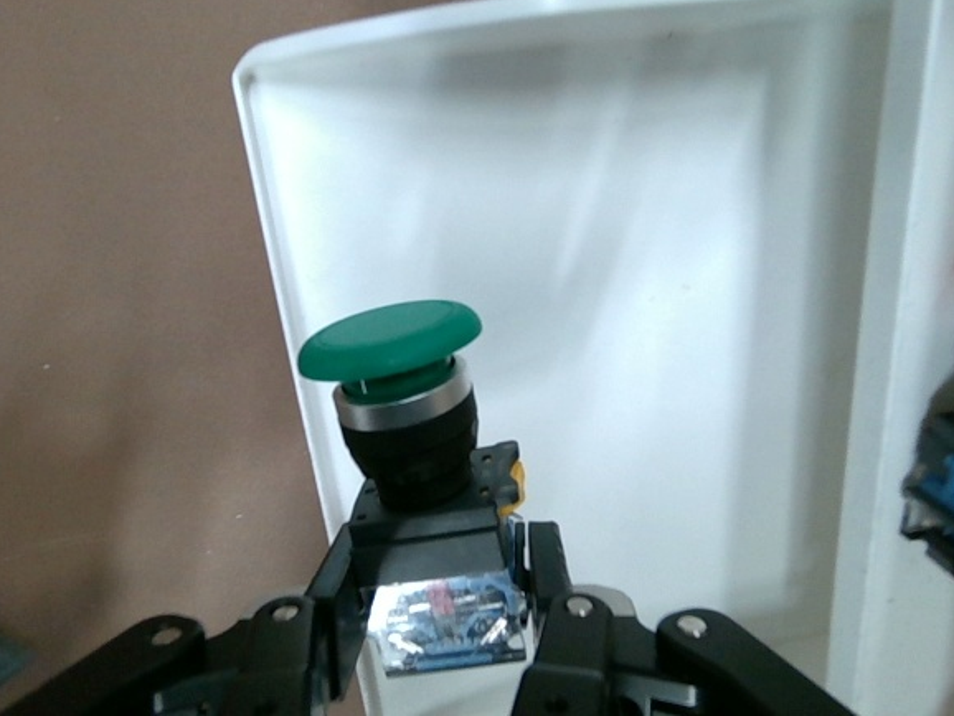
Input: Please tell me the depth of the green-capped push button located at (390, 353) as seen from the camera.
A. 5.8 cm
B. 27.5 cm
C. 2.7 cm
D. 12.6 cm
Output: D. 12.6 cm
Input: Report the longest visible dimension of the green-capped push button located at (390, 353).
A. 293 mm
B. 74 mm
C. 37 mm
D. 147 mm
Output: C. 37 mm
